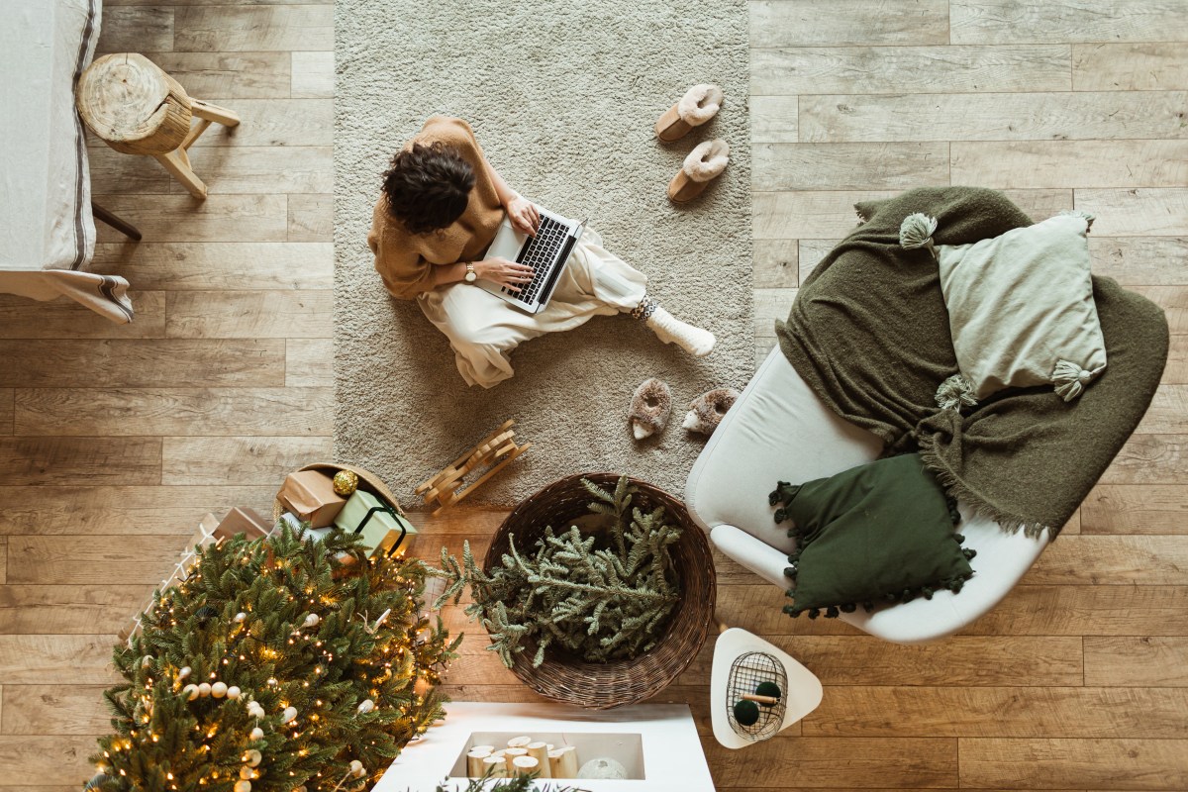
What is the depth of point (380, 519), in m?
1.956
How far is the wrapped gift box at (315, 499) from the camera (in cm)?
195.4
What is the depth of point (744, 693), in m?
1.886
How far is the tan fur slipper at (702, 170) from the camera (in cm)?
218.8
